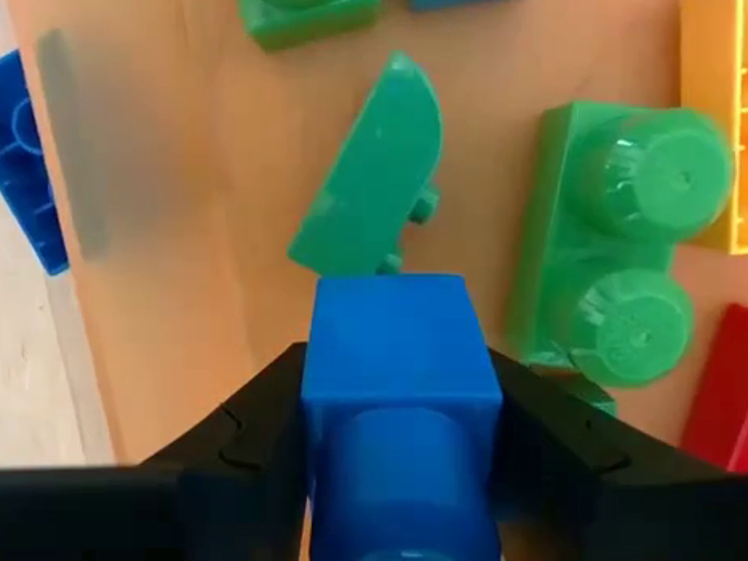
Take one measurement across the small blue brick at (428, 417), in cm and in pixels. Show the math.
Physical size ≈ 2.9 cm
Endpoints: (307, 417), (499, 417)
Apparent size = 499 - 307 = 192 px
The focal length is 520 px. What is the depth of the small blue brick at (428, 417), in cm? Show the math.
Depth = focal length · physical size / apparent size = 520 · 2.9 / 192 = 7.9 cm
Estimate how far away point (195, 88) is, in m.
0.131
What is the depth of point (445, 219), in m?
0.137
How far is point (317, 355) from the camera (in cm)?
8.6
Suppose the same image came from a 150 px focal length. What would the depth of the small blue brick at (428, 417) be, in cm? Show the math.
Depth = focal length · physical size / apparent size = 150 · 2.9 / 192 = 2.3 cm
